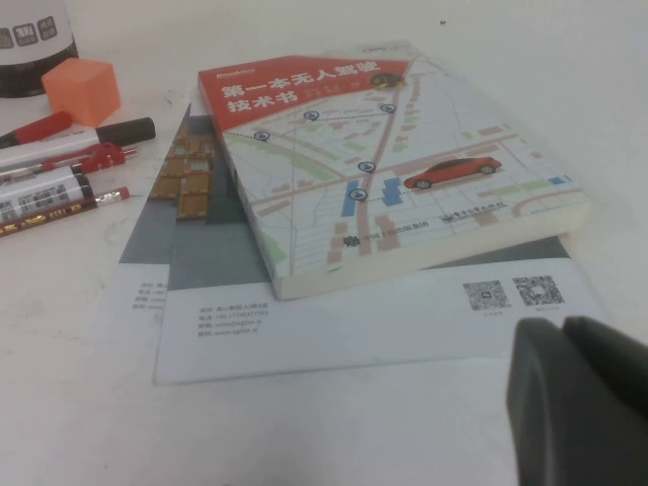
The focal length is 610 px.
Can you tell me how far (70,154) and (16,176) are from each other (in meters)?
0.04

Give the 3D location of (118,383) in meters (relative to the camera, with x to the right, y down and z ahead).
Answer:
(-0.086, 0.058, 0.268)

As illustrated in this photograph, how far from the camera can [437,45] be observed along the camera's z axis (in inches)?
21.42

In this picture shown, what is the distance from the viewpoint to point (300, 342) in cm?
28.4

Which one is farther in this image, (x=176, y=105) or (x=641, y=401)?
(x=176, y=105)

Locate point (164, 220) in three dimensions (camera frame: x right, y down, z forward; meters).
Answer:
(-0.088, -0.017, 0.355)

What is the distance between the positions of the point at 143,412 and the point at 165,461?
0.085 ft

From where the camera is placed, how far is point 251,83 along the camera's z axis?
445mm

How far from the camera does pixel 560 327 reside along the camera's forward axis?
0.28 meters

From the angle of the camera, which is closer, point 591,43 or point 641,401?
point 641,401

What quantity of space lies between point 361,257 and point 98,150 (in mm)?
202

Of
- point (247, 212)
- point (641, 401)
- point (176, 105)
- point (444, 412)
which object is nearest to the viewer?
point (641, 401)

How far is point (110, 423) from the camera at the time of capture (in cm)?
25.3

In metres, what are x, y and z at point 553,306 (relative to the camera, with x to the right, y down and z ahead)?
(0.116, 0.028, 0.300)

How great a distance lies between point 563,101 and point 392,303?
256 mm

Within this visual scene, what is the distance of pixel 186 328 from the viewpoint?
0.29m

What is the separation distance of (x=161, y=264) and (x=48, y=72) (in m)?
0.24

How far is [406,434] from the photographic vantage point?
9.73 inches

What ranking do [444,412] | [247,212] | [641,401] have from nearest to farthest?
[641,401]
[444,412]
[247,212]

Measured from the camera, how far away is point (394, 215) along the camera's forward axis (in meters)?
0.32

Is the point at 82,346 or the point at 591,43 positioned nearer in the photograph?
the point at 82,346

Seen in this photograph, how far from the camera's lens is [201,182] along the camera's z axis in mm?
377

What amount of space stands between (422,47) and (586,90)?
14.5 centimetres
